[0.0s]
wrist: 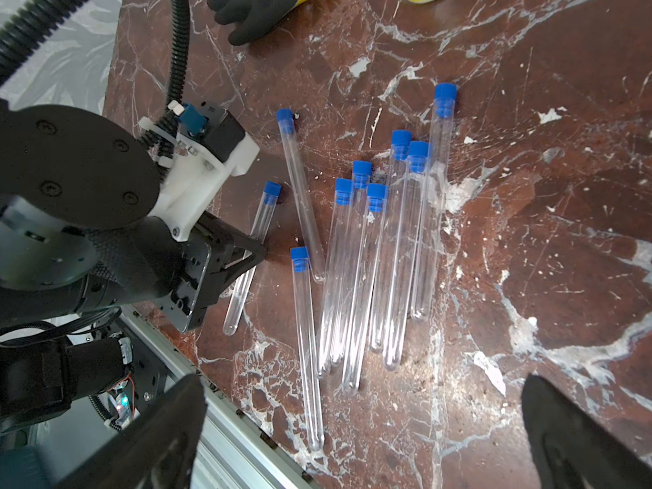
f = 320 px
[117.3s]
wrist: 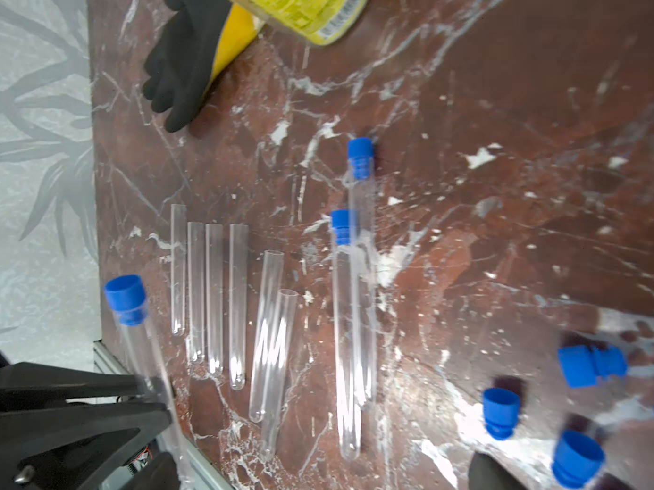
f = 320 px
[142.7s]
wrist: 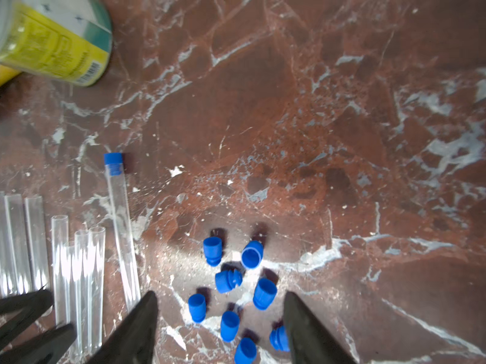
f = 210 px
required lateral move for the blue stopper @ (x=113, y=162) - Left
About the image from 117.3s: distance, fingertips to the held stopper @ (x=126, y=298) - 0.11 m
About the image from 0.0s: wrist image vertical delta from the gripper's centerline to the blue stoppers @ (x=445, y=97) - 0.05 m up
